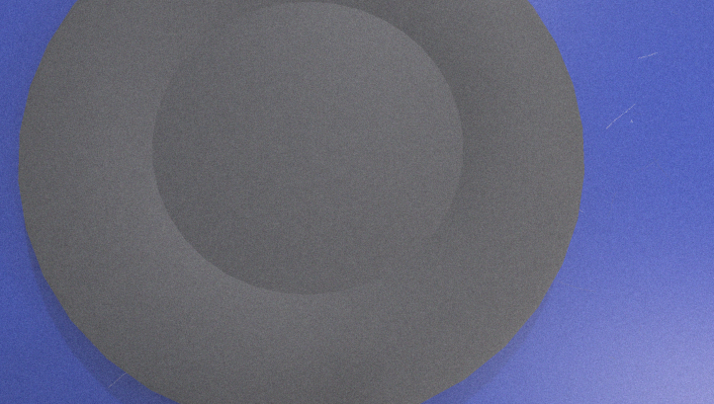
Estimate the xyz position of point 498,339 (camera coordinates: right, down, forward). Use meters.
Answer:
(0.061, 0.059, 0.226)

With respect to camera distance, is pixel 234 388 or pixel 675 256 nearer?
pixel 234 388

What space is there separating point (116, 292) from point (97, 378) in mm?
40

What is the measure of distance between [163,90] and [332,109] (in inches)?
3.27

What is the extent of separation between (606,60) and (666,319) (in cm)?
13.4

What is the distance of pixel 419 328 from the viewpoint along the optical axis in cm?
22.9

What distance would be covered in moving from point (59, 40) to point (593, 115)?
0.867ft

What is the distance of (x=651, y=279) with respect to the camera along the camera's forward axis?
25.0 centimetres

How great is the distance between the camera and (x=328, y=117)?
0.259m

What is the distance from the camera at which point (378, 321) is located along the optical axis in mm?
231

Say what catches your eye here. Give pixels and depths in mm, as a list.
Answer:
- plate (301, 182): 251 mm

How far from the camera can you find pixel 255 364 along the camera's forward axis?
223 millimetres

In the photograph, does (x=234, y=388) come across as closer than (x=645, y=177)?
Yes

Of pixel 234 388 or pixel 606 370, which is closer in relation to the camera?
pixel 234 388

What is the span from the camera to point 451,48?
0.267 meters

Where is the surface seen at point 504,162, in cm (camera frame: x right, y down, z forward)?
(7.0, -1.9, 25.0)

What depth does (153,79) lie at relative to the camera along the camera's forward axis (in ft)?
0.847

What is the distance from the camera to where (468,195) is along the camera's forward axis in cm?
25.0
